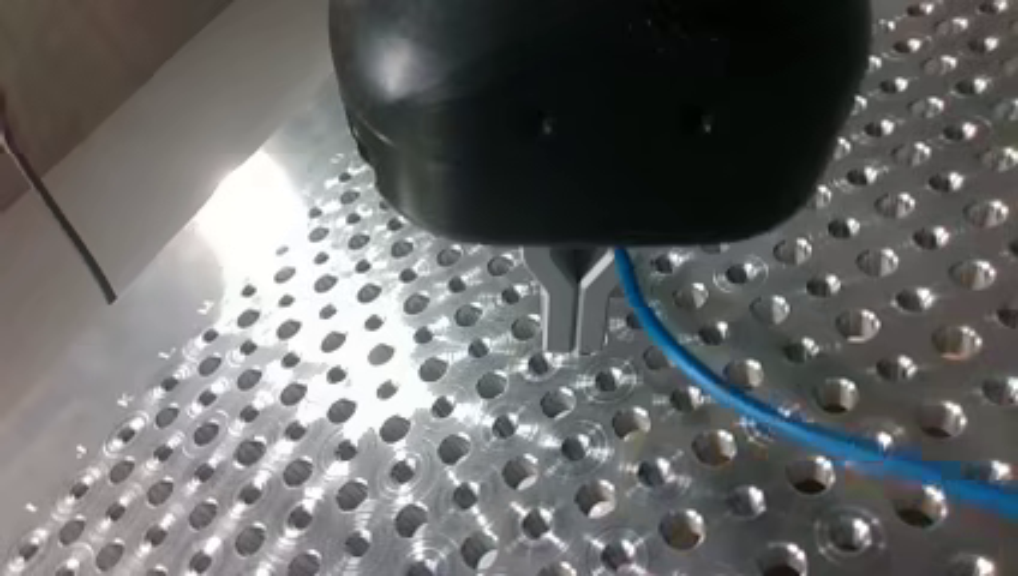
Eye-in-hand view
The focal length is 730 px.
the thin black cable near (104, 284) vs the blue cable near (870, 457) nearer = blue cable
